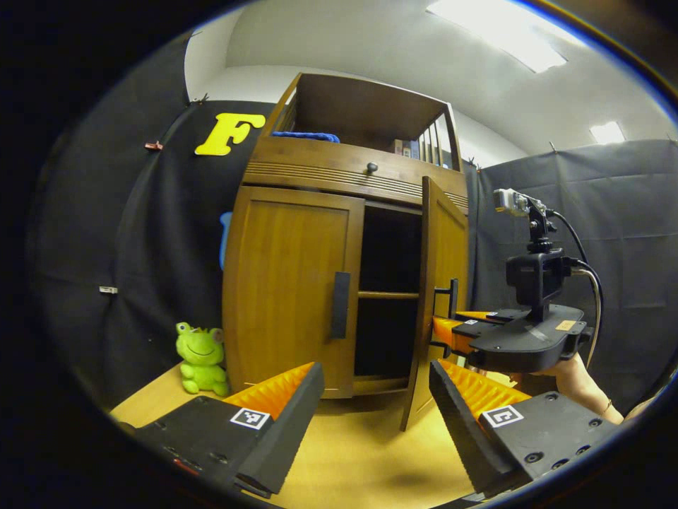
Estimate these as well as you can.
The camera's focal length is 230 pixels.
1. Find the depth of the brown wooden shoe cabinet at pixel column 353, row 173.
Roughly 0.498 m.
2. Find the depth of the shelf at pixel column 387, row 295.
Roughly 0.476 m.
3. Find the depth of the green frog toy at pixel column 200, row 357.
Roughly 0.465 m.
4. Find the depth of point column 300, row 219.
Roughly 0.468 m.
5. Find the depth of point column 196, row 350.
Roughly 0.466 m.
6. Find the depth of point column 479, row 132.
Roughly 1.518 m.
